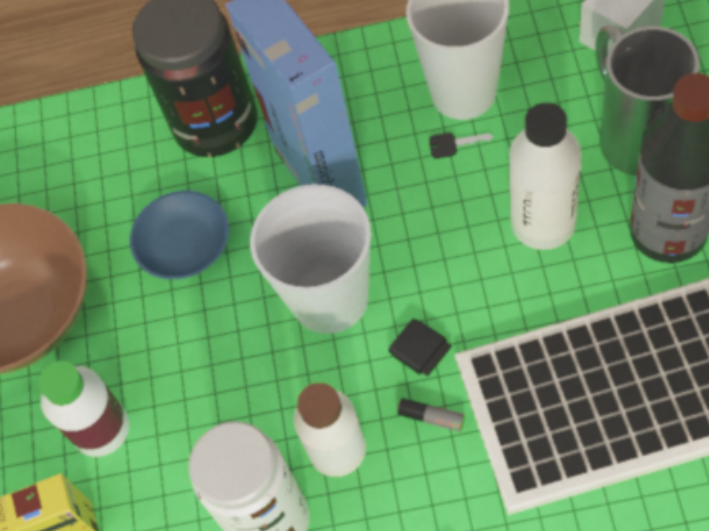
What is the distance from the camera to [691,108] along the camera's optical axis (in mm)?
827

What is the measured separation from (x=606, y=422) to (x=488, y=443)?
0.087 meters

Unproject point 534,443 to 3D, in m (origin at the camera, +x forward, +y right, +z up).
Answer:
(0.908, 0.132, -0.130)

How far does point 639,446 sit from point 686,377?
0.214ft

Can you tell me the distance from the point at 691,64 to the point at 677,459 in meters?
0.299

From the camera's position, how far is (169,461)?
956 millimetres

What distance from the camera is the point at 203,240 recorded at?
1.040 m

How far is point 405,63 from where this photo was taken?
1104mm

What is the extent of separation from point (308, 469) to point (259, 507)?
5.29 inches

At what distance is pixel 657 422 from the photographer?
2.967ft

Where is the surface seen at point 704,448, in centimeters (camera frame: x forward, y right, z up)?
(89.4, 25.3, -13.2)

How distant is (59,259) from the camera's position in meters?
1.032

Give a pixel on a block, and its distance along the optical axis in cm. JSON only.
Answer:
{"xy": [623, 4], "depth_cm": 104.1}

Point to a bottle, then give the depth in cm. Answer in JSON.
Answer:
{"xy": [544, 179], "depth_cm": 91.1}

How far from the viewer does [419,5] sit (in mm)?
1010

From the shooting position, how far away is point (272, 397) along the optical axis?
38.19 inches
